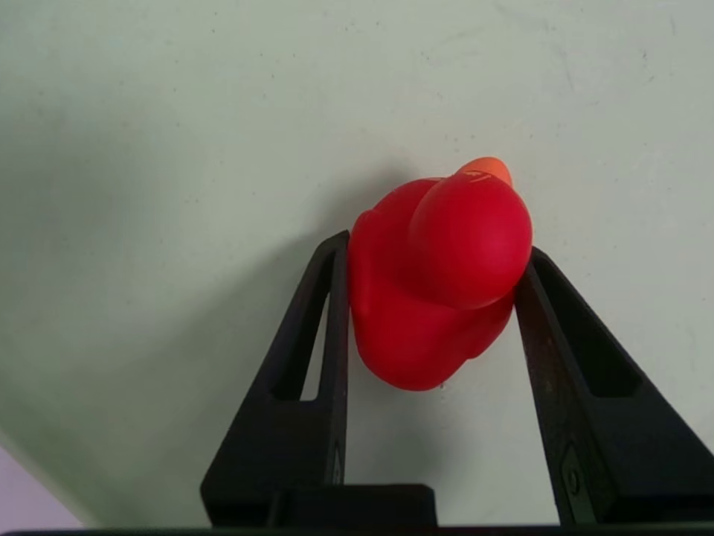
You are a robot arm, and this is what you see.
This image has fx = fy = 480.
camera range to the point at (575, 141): 13.2 cm
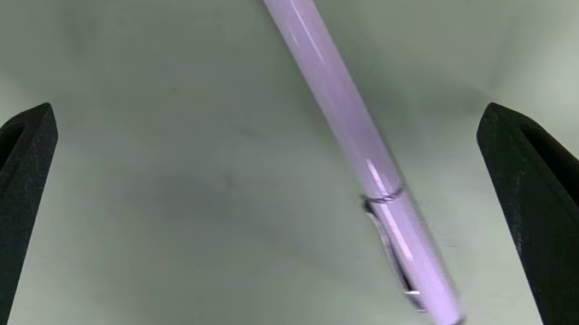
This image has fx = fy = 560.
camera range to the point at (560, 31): 13.2 cm
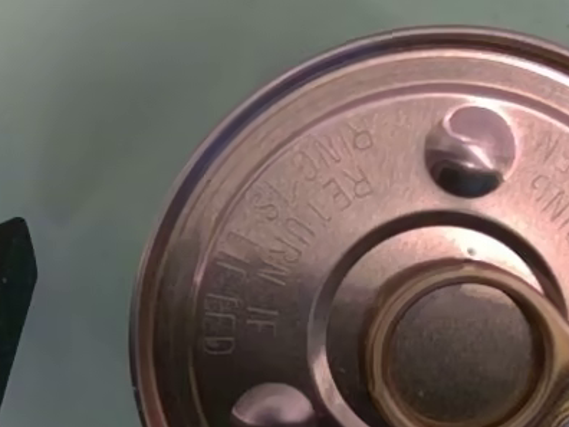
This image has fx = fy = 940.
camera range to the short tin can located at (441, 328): 10.2 cm
